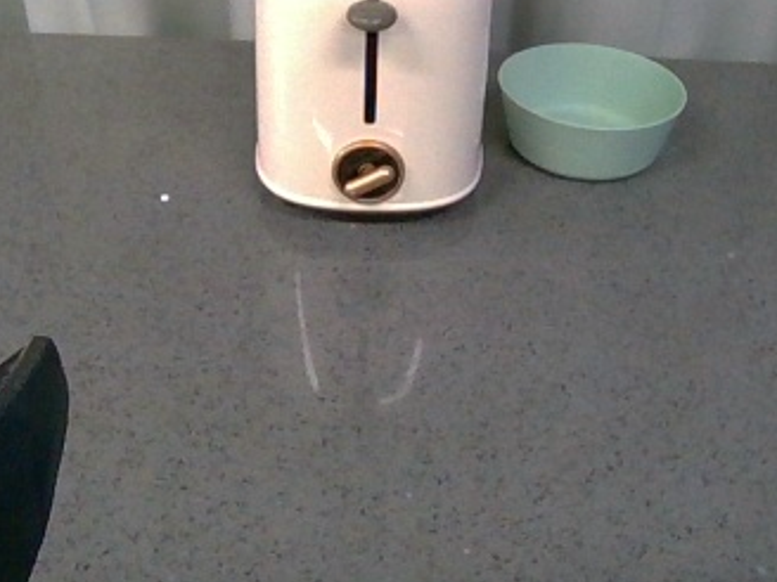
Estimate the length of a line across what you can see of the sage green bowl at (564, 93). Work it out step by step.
Real span: about 11.6 cm
Edge pixels: (505, 111), (681, 111)
Apparent span = 681 - 505 = 176 px
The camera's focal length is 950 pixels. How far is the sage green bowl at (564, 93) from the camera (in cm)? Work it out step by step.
Distance = focal length * real span / apparent span = 950 * 11.6 / 176 = 62.6 cm
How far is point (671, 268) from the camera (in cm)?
52.2
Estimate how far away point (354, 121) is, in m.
0.51
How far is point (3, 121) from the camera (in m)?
0.66
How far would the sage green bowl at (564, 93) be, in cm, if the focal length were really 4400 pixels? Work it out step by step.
Distance = focal length * real span / apparent span = 4400 * 11.6 / 176 = 290.0 cm
